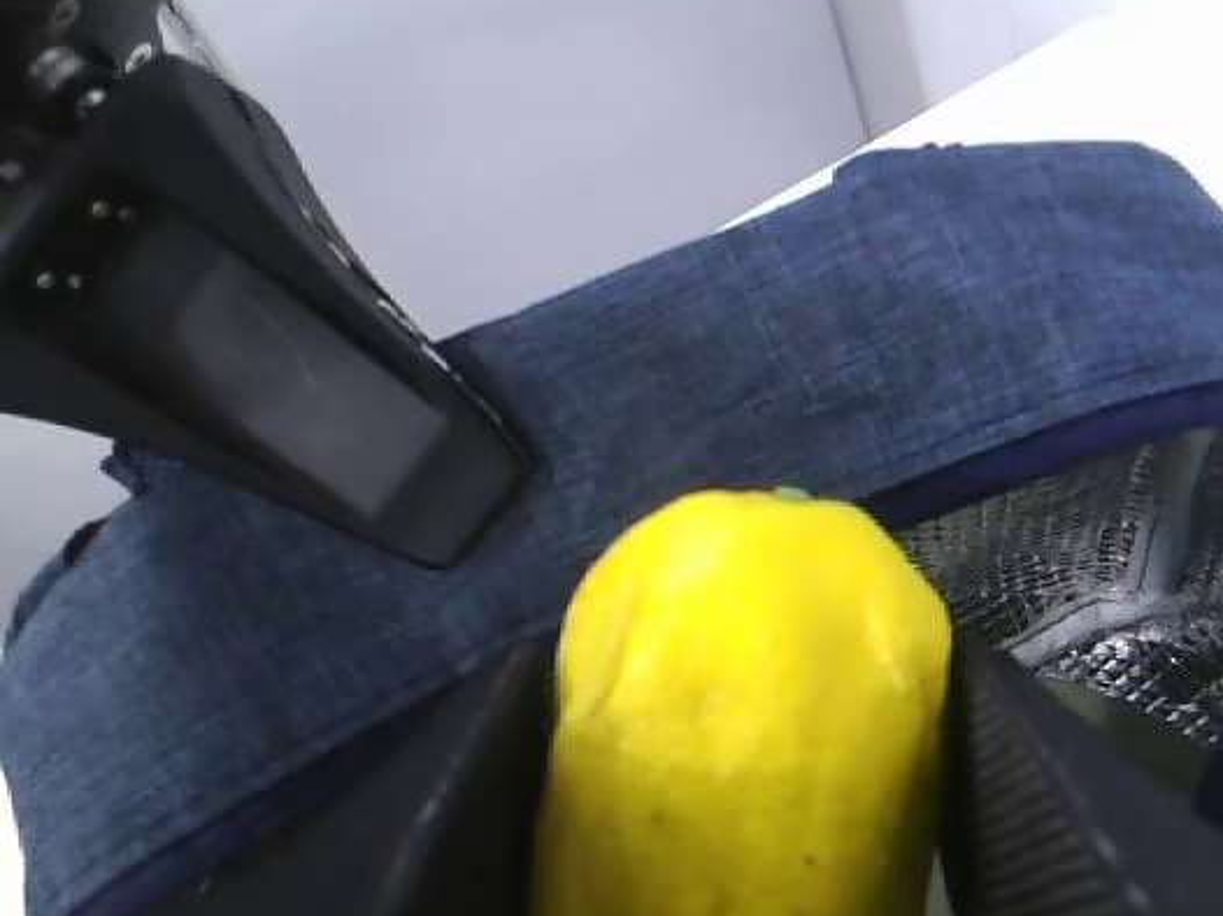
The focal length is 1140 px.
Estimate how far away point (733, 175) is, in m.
0.848
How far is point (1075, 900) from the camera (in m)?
0.081
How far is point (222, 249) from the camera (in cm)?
15.6
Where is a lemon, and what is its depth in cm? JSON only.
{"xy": [735, 831], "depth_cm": 9.6}
